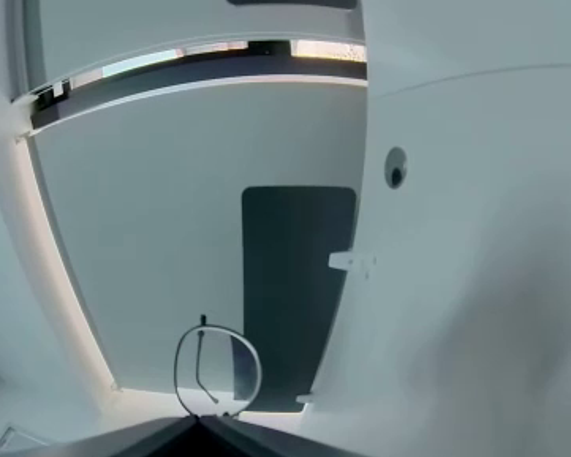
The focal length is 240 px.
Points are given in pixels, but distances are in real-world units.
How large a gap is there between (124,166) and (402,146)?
0.694 metres

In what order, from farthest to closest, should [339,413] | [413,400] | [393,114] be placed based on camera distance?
[339,413]
[393,114]
[413,400]

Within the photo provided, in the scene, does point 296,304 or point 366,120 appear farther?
point 366,120

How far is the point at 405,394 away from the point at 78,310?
1.175 meters

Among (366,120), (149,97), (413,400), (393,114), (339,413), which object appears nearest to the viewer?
(413,400)

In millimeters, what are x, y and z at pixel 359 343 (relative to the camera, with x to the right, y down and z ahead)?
(175, 239, 498)

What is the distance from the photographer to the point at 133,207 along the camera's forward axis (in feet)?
2.170

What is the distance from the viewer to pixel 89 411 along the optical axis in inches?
28.00

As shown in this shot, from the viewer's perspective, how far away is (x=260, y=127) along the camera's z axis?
0.666 m

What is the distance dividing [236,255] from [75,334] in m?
0.823

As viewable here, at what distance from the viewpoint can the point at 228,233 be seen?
2.397 feet

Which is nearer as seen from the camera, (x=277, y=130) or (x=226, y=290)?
(x=277, y=130)

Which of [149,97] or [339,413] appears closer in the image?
[339,413]

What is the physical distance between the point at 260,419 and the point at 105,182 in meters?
1.158

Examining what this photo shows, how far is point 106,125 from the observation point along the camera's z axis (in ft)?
1.916

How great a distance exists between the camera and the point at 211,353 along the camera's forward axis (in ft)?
2.810

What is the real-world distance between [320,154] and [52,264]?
102.4 centimetres

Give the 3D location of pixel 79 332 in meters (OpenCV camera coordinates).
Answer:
(-0.900, 0.430, 0.721)

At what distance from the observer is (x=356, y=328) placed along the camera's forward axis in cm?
52.6

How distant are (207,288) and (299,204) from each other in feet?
1.486

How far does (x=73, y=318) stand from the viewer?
69.9 cm

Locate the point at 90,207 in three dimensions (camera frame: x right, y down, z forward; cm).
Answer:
(-62.4, -10.9, 63.4)

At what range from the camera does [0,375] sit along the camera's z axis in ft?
1.953
